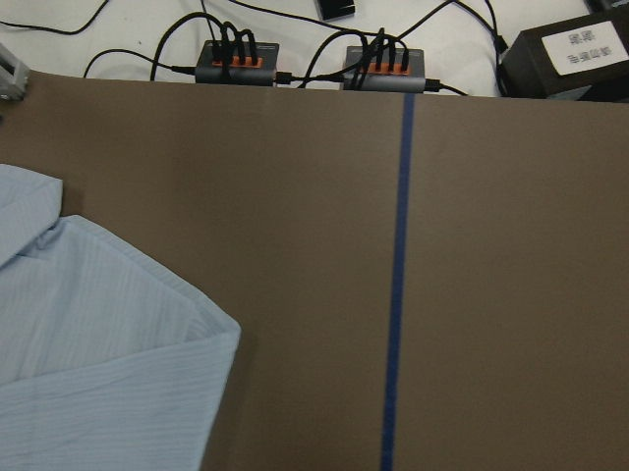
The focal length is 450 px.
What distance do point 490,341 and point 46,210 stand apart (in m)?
0.410

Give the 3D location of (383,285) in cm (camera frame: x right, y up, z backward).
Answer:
(5.9, -4.5, -39.6)

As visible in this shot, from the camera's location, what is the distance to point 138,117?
43.9cm

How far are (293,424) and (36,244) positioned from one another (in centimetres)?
28.0

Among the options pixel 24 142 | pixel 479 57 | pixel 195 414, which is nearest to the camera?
pixel 195 414

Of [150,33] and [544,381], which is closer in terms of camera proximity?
[544,381]

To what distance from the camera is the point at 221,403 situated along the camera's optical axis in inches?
14.84

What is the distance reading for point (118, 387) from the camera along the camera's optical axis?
38.2 centimetres

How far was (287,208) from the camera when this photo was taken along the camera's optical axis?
16.32 inches

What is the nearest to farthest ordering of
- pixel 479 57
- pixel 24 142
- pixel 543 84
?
pixel 24 142 → pixel 543 84 → pixel 479 57

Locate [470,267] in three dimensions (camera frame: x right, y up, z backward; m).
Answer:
(0.135, -0.029, -0.397)

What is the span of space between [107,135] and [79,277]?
137mm

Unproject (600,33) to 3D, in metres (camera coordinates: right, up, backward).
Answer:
(0.308, 0.217, -0.488)

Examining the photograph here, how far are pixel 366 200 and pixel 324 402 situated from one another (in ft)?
0.586

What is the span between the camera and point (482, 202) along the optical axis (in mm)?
410

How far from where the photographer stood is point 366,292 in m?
0.395

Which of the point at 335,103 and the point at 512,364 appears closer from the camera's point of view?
the point at 512,364

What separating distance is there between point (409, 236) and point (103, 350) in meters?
0.283

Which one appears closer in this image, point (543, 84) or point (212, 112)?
point (212, 112)

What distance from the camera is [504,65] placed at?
536 millimetres

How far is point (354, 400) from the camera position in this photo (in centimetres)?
37.5

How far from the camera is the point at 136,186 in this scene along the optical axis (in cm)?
42.3

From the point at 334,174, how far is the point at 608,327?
26.9cm
